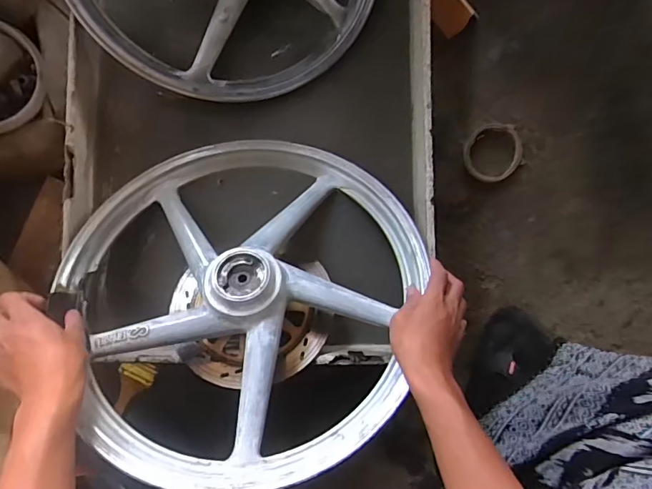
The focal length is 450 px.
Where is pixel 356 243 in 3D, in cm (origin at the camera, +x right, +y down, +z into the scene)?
(4.2, -0.1, 61.8)

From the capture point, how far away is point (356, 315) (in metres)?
0.536

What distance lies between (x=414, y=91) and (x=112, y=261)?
53.1cm

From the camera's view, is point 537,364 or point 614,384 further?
point 537,364

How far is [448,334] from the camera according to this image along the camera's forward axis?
460 mm

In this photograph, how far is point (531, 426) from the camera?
0.488m

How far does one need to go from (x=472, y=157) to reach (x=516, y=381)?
0.323 m

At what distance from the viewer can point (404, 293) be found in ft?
1.795

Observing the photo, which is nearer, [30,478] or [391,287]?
[30,478]

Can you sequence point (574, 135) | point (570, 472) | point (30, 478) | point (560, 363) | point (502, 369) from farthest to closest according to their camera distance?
point (574, 135), point (502, 369), point (560, 363), point (570, 472), point (30, 478)

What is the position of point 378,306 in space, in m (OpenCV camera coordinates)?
(0.061, 0.072, 0.525)

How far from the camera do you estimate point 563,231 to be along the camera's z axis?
2.223 ft

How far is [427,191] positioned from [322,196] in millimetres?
141

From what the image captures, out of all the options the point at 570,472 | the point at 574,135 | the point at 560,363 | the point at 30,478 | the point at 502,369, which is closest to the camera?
the point at 30,478

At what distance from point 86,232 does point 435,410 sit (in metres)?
0.467

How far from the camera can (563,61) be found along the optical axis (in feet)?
2.304

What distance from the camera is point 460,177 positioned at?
2.170 ft

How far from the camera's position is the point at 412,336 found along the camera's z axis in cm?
46.1

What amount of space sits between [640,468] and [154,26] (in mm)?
830

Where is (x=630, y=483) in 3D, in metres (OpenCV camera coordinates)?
(0.221, 0.174, 0.328)

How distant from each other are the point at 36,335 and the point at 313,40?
20.13 inches

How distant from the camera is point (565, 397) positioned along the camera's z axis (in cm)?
46.1
